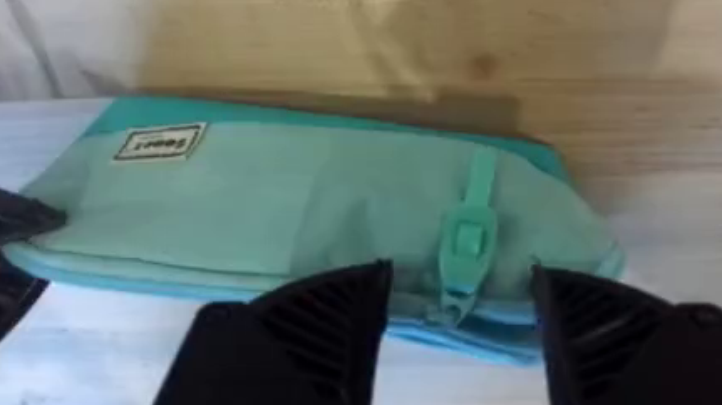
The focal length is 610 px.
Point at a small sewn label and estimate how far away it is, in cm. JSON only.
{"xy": [154, 141], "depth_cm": 23.9}
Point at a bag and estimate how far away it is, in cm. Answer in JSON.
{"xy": [225, 198], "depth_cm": 22.3}
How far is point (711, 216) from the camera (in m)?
0.28
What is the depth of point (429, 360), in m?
0.34
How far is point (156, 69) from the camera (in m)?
0.27
